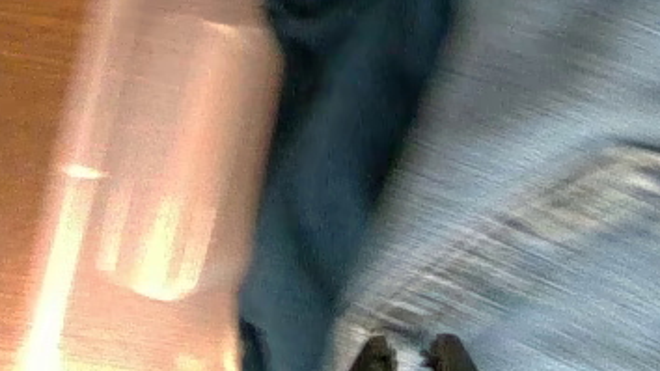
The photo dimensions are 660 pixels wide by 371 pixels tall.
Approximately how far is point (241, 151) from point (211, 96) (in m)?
0.03

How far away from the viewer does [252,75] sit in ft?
0.96

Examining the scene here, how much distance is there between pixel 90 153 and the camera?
32.0 cm

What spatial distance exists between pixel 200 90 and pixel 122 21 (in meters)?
0.05

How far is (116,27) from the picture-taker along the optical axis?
1.006ft

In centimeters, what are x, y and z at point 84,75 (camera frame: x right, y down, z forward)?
(-11.9, -5.4, 31.4)

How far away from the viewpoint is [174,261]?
31.7 cm

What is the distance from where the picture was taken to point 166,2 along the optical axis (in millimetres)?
299

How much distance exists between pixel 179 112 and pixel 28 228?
0.335 feet

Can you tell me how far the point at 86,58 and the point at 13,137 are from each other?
57 millimetres

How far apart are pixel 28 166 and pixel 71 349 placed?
96 millimetres

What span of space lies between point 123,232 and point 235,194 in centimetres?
6.2

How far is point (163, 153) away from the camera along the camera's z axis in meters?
0.31

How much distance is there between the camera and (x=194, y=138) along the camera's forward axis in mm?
305

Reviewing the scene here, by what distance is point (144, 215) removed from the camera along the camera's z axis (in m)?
0.32

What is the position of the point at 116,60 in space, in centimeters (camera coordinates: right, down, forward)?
(-10.2, -6.1, 30.9)

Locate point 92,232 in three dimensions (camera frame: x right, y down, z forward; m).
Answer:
(-0.117, 0.023, 0.325)

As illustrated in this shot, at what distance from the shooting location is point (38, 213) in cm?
33.1
